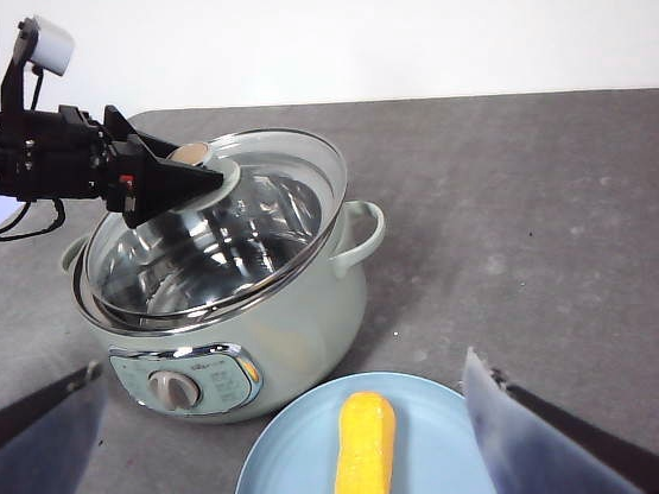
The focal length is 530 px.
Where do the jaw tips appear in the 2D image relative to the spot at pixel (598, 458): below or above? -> above
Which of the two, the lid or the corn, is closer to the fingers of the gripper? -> the corn
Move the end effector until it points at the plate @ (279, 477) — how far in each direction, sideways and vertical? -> 0.006 m left and 0.221 m down
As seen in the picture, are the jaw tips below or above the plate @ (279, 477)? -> above
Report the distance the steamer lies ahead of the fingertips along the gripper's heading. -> 0.242 m
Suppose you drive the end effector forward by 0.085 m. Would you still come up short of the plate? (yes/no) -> yes
